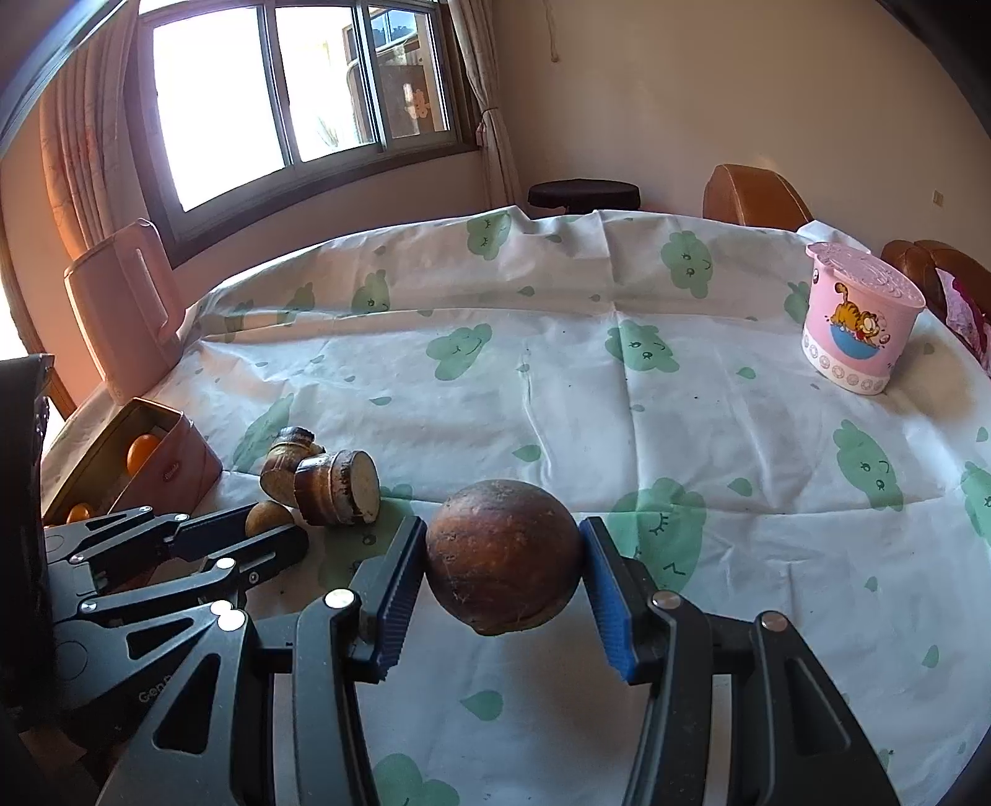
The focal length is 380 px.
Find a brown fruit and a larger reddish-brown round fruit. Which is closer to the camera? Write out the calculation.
Brown fruit: at (266, 516), depth ≈ 14.6 cm
Larger reddish-brown round fruit: at (503, 547), depth ≈ 9.3 cm
Comparison: 9.3 < 14.6
Closer to the camera: larger reddish-brown round fruit
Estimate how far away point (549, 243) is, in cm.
28.8
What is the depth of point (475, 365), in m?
0.244
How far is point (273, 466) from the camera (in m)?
0.161
